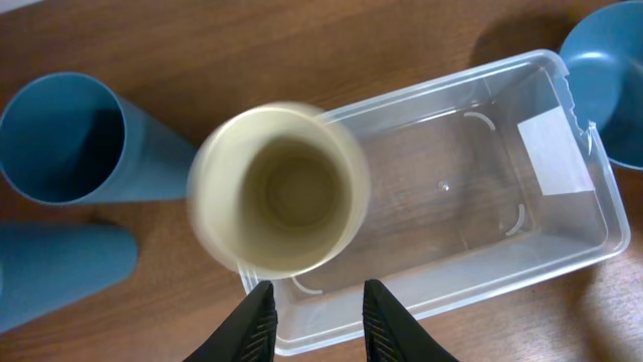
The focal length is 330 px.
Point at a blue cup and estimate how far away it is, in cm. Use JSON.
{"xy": [90, 152], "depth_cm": 29.0}
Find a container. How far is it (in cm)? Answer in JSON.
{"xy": [496, 212], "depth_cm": 36.7}
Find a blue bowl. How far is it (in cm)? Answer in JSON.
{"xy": [601, 50], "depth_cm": 36.8}
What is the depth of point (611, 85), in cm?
37.4
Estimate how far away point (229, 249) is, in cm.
16.4
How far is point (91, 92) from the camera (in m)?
0.241
